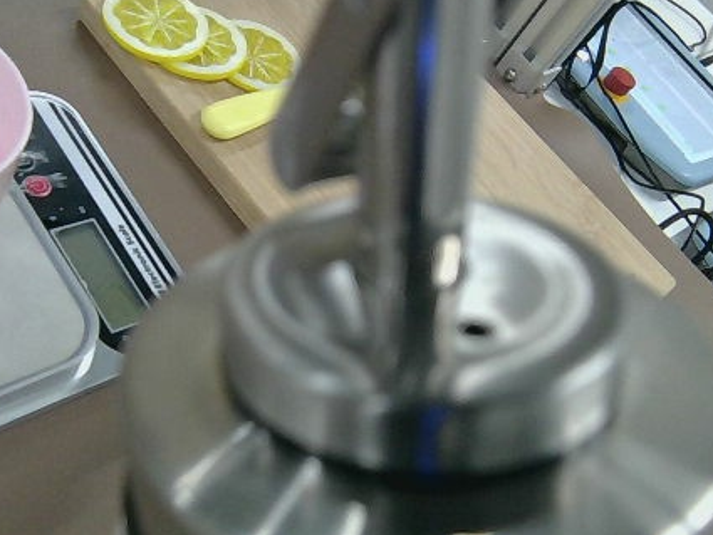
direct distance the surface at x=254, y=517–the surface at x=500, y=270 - 6 cm.
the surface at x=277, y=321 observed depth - 12 cm.
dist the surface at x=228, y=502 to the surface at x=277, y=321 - 3 cm.
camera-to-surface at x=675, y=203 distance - 75 cm.
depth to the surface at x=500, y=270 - 13 cm.
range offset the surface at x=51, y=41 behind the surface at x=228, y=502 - 31 cm.
